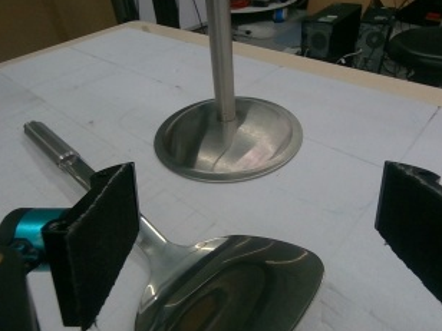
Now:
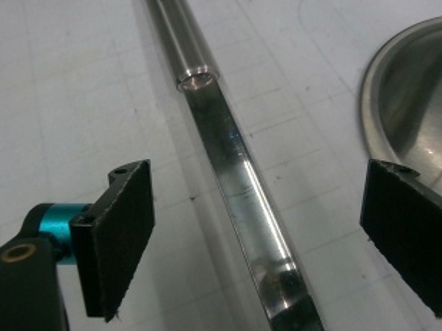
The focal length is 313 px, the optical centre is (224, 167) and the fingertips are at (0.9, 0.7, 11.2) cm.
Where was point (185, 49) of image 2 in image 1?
[56, 148]
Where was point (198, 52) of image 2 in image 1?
[64, 147]
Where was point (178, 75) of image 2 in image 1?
[56, 160]
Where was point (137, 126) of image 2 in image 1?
[39, 193]
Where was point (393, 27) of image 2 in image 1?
[166, 116]
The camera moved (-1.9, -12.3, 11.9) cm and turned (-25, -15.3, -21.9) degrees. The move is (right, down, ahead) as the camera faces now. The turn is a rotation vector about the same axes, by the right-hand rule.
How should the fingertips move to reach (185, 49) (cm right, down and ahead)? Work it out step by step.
In image 1: (56, 148)
Lens distortion: small
With the camera's turn undone = (56, 148) rotated by (25, 15.3, 21.9) degrees = (180, -44)
Disparity in y = -44 − 49 = -93 px
Pixels from centre = -44 − 167 = -211 px
Depth = (focal length × move down − pixels from centre × move ahead) / disparity = (313 × (-12.3) − (-211) × 11.9) / (-93) = (-3849.9 − (-2510.9)) / (-93) = -1339 / (-93) = 14.4 cm
Right of the camera = (x − centre x) × depth / focal length = (185 − 224) × 14.4 / 313 = -1.8 cm
Down from the camera = (y − centre y) × depth / focal length = (49 − 167) × 14.4 / 313 = -5.4 cm
From the fingertips = (right, down, depth) − fingertips = (-1.8, -5.4, 14.4) − (0.9, 0.7, 11.2) = (-2.7, -6.1, 3.2) cm
Would closing now pinch that exact spot? no
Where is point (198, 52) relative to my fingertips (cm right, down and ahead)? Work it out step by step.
In image 1: (64, 147)
Lens distortion: small
With the camera's turn undone = (64, 147) rotated by (25, 15.3, 21.9) degrees = (188, -42)
Disparity in y = -42 − 52 = -94 px
Pixels from centre = -42 − 167 = -209 px
Depth = (focal length × move down − pixels from centre × move ahead) / disparity = (313 × (-12.3) − (-209) × 11.9) / (-94) = (-3849.9 − (-2487.1)) / (-94) = -1362.8 / (-94) = 14.5 cm
Right of the camera = (x − centre x) × depth / focal length = (198 − 224) × 14.5 / 313 = -1.2 cm
Down from the camera = (y − centre y) × depth / focal length = (52 − 167) × 14.5 / 313 = -5.3 cm
From the fingertips = (right, down, depth) − fingertips = (-1.2, -5.3, 14.5) − (0.9, 0.7, 11.2) = (-2.1, -6.0, 3.3) cm
Would closing now pinch that exact spot? no
